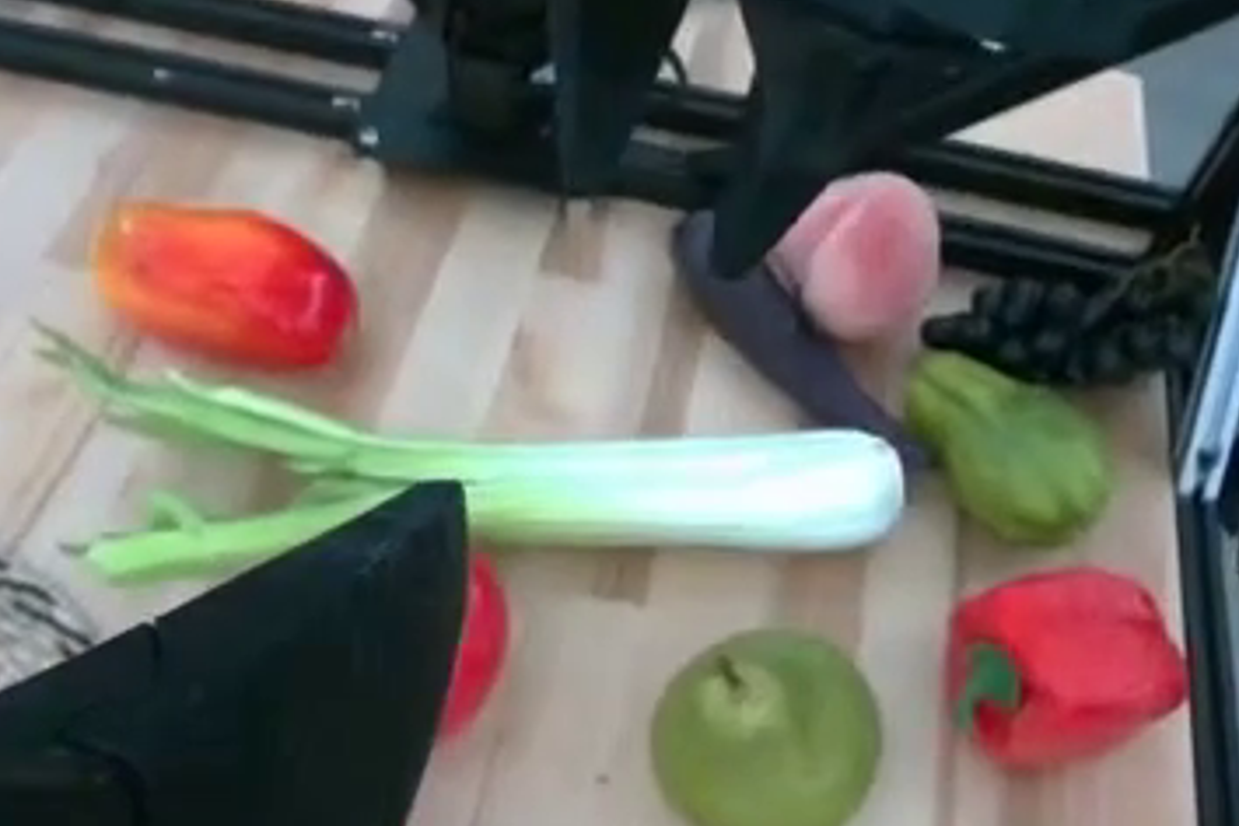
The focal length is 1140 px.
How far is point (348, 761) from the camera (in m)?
0.081
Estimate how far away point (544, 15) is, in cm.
53.2
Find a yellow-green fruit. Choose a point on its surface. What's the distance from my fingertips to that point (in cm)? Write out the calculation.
Where the fingertips would meet: at (858, 530), depth: about 11.0 cm
Yellow-green fruit: at (1016, 442), depth: about 47.5 cm
Ahead = object depth - fingertip depth = 47.5 - 11.0 = 36.5 cm
Right of the fingertips: about 10.0 cm
Down from the fingertips: about 2.7 cm
Total distance = sqrt(ahead^2 + right^2 + down^2) = sqrt(36.5^2 + 10.0^2 + 2.7^2) = 37.9 cm
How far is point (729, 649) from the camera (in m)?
0.388
